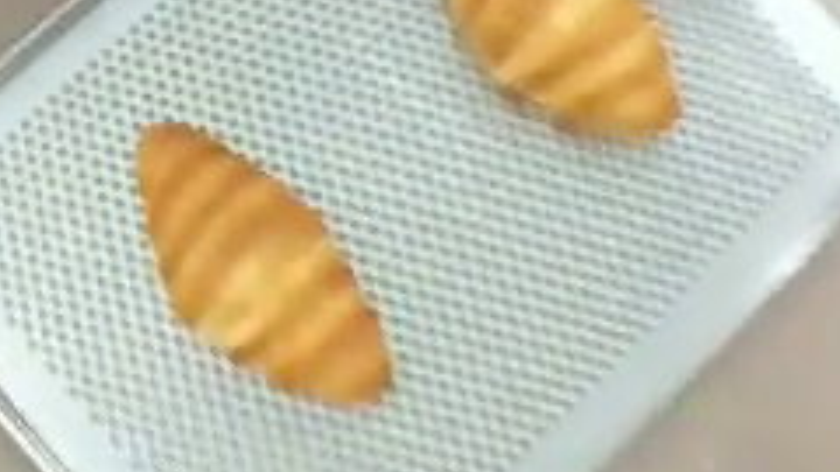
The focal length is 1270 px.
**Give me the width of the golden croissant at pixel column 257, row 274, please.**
6.7 centimeters

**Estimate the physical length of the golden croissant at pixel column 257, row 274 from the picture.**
14.2 centimeters

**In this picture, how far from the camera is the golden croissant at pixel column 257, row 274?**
49.2 centimeters

